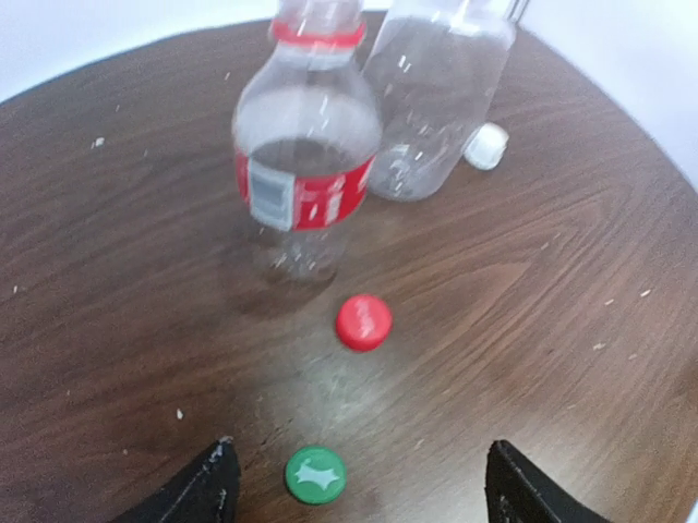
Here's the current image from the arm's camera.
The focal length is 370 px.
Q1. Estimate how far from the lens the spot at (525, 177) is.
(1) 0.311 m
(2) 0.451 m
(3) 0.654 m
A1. 1

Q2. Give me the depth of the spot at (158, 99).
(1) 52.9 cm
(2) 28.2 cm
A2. 2

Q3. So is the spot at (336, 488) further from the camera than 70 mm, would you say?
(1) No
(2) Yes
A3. 2

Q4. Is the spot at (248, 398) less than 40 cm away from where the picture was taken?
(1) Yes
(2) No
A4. 1

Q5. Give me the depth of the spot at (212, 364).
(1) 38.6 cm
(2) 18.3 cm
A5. 2

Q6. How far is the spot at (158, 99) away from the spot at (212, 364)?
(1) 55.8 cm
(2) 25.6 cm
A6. 2

